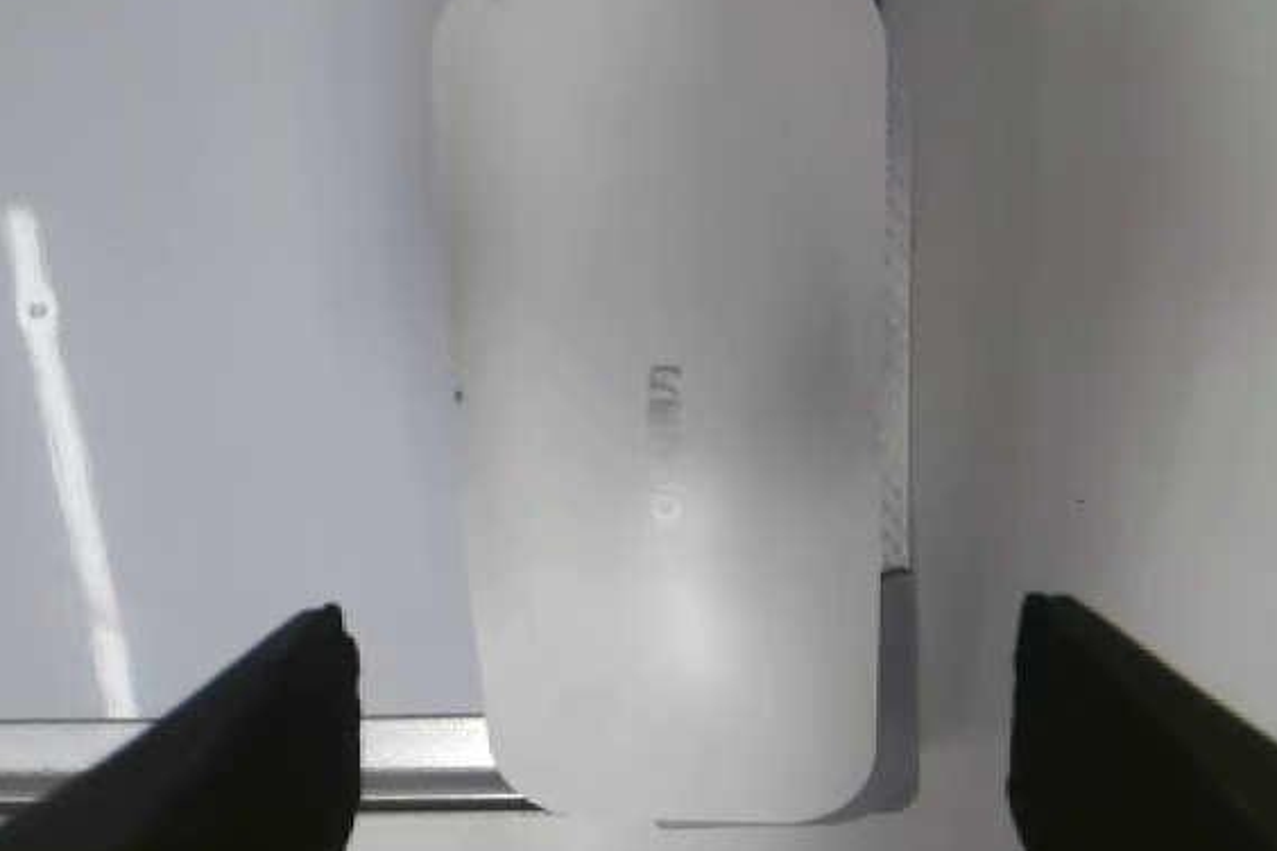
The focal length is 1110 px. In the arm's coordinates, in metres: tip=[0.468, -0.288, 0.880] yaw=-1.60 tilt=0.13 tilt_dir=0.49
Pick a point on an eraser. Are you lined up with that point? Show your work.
Eraser: pixel (666, 370)
Spot straight below the gripper: (695, 511)
Gap right in the image ~ -0.005 m
Gap up in the image ~ 0.020 m
Image right, in the arm's axes = (cos(yaw), sin(yaw)) = (cos(-1.60), sin(-1.60)) = (-0.029, -1.000)
Image up, in the arm's axes = (-sin(yaw), cos(yaw)) = (1.000, -0.029)
Move = gap right * image right + gap up * image up = -0.005 * (-0.029, -1.000) + 0.020 * (1.000, -0.029) = (0.020, 0.004) m
Target = tip + move = (0.468, -0.288) + (0.020, 0.004) = (0.488, -0.284) m
Length of the move = sqrt(0.020**2 + 0.004**2) = 0.02040 m
Lined up (within 0.02 m)? 0.02040 >= 0.02, so no
